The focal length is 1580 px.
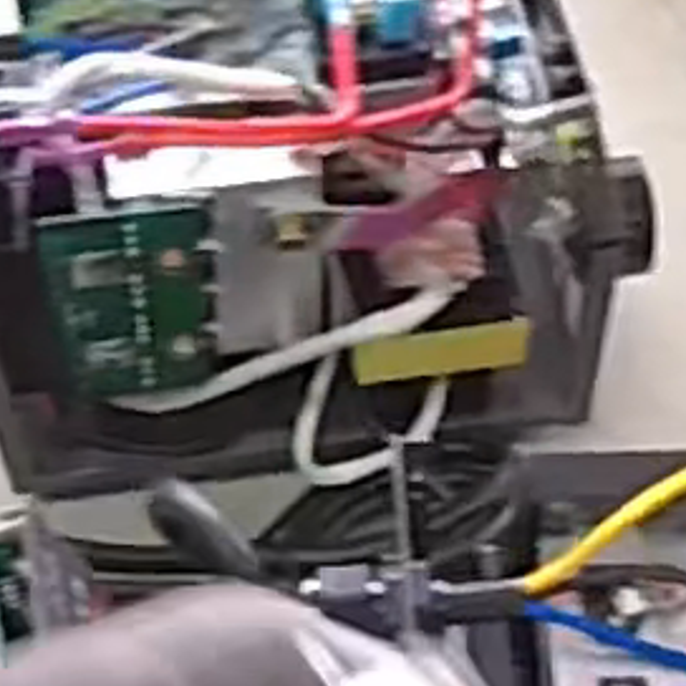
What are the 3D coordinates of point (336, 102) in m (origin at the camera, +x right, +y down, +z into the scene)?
(-0.002, -0.068, 0.454)

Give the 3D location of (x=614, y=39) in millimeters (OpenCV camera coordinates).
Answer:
(114, -128, 692)

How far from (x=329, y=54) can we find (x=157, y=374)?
0.122m

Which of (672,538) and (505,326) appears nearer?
(672,538)

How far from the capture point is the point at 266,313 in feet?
1.868

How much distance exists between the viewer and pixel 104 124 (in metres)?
0.461

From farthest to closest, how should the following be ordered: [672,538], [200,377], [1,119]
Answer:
[200,377], [1,119], [672,538]

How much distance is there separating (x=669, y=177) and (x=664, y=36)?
0.077 meters

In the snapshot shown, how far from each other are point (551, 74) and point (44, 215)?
0.153 meters

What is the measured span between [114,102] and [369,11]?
0.264 ft

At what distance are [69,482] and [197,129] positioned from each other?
156mm

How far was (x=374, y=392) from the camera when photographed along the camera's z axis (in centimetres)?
55.0

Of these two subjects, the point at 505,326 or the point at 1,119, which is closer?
the point at 1,119

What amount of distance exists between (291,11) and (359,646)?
0.292 m

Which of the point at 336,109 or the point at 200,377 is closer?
the point at 336,109

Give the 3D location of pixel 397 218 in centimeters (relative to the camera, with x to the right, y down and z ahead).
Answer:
(1.7, -3.9, 50.4)

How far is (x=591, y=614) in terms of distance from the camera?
0.384 metres

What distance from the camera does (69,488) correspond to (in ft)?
1.829

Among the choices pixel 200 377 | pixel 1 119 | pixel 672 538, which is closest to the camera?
pixel 672 538

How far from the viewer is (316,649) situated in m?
0.245

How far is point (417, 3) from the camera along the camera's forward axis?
479mm

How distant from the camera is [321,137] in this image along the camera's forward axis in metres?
0.459

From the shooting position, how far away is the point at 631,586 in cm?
38.2
